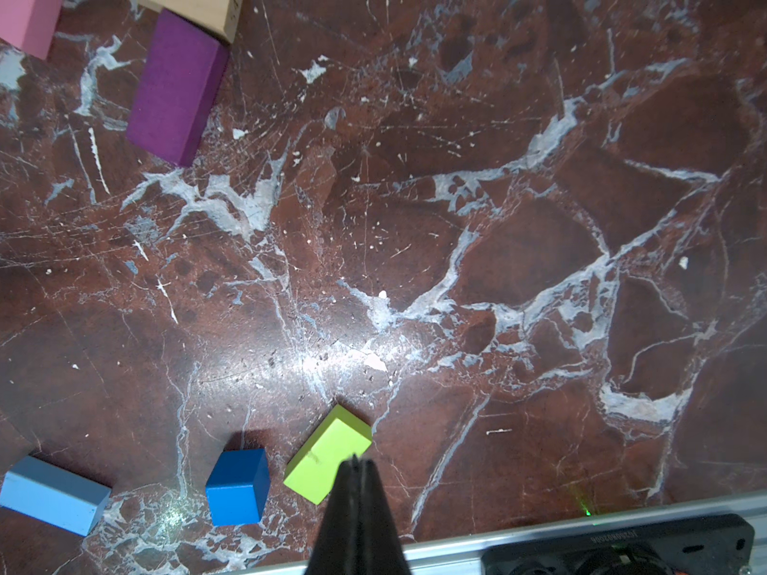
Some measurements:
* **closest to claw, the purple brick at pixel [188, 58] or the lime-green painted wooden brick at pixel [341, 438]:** The lime-green painted wooden brick
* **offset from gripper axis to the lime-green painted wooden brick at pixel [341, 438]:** 1.2 cm left / 8.7 cm down
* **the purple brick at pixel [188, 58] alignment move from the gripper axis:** 8.5 cm left / 11.1 cm up
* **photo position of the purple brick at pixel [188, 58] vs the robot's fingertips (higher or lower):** Higher
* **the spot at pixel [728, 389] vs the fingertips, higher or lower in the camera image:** Higher
